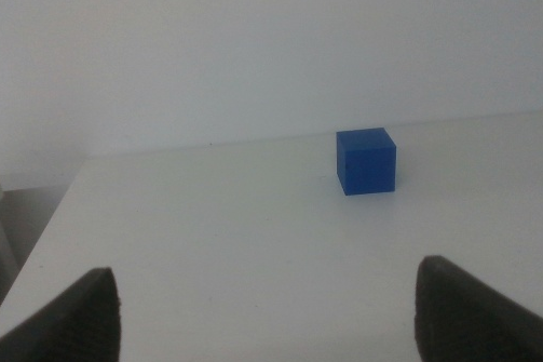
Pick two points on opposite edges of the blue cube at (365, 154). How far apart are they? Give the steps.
Physical span ≈ 6.6 cm
Endpoints: (364, 130), (369, 192)
Span in pixels = sqrt((369 - 364)^2 + (192 - 130)^2) = 62 px
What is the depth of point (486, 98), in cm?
63.0
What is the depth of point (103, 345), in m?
0.107
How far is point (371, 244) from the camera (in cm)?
41.9
